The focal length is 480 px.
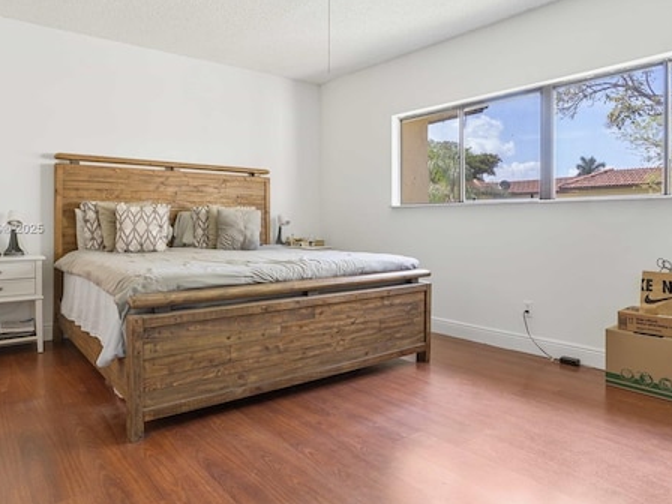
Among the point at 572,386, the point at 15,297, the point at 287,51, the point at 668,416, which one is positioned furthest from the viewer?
the point at 287,51

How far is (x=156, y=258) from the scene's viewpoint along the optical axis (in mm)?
3152

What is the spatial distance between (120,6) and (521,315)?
12.5 ft

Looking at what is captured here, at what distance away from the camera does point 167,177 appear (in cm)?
440

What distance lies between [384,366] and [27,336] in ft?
8.74

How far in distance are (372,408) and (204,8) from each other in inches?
119

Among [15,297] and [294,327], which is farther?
[15,297]

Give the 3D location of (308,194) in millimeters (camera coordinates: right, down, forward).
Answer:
(-327, -682, 5537)

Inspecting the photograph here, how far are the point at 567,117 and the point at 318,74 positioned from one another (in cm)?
270

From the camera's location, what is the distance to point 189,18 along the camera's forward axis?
364 cm

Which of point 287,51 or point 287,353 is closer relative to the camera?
point 287,353

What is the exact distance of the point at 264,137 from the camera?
16.9ft

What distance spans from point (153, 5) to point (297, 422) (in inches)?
120

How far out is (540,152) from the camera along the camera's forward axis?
144 inches

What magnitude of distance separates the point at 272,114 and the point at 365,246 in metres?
1.78

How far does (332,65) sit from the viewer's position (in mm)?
4810

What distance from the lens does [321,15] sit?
3.60m

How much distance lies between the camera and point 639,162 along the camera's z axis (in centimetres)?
316

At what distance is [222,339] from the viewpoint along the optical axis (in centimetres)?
242

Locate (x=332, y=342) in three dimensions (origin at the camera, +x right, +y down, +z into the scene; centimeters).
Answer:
(-2, 54, 288)

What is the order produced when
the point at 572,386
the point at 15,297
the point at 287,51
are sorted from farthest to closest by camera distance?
the point at 287,51 > the point at 15,297 > the point at 572,386

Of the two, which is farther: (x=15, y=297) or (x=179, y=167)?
(x=179, y=167)

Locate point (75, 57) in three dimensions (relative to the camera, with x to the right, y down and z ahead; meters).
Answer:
(-2.21, -1.65, 3.95)
